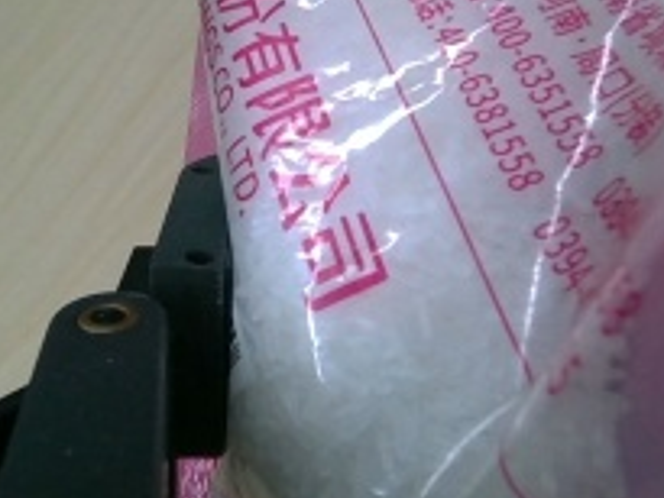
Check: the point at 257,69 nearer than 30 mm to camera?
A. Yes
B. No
B
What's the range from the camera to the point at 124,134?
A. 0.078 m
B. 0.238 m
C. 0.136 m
B
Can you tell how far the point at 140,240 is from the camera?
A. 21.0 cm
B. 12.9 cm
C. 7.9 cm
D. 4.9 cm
A
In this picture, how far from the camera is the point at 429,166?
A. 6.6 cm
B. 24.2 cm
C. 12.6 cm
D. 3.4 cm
A
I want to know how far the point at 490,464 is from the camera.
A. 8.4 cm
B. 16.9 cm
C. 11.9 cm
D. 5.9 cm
D
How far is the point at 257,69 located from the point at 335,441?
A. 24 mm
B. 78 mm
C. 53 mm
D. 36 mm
D
